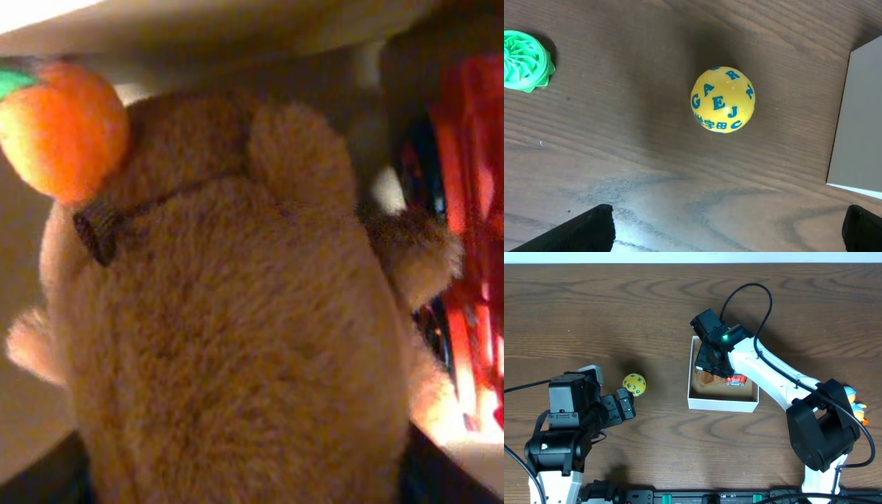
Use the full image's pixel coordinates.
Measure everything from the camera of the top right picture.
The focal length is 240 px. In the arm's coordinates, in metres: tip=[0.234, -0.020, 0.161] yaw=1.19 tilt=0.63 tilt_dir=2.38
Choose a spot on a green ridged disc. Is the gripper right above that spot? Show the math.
Green ridged disc: pixel (516, 60)
Where the gripper would land: (681, 182)
Gap right in the picture ≈ -0.149 m
Gap up in the picture ≈ 0.108 m
Picture right, in the arm's axes = (cos(yaw), sin(yaw)) = (cos(1.19), sin(1.19)) = (0.372, 0.928)
Picture up, in the arm's axes = (-sin(yaw), cos(yaw)) = (-0.928, 0.372)
Move = gap right · picture right + gap up · picture up = -0.149 · (0.372, 0.928) + 0.108 · (-0.928, 0.372) = (-0.156, -0.098) m
Target = tip + move = (0.234, -0.020) + (-0.156, -0.098) = (0.078, -0.118) m
Length of the move = √((-0.156)² + (-0.098)²) = 0.184 m
Lined up (within 0.02 m)? 0.184 ≥ 0.02, so no
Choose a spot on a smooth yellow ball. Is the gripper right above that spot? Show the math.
Smooth yellow ball: pixel (722, 99)
Where the gripper would land: (681, 182)
Gap right in the picture ≈ 0.028 m
Gap up in the picture ≈ 0.077 m
Picture right, in the arm's axes = (cos(yaw), sin(yaw)) = (cos(1.19), sin(1.19)) = (0.372, 0.928)
Picture up, in the arm's axes = (-sin(yaw), cos(yaw)) = (-0.928, 0.372)
Move = gap right · picture right + gap up · picture up = 0.028 · (0.372, 0.928) + 0.077 · (-0.928, 0.372) = (-0.061, 0.055) m
Target = tip + move = (0.234, -0.020) + (-0.061, 0.055) = (0.173, 0.035) m
Length of the move = √((-0.061)² + 0.055²) = 0.082 m
Lined up (within 0.02 m)? 0.082 ≥ 0.02, so no
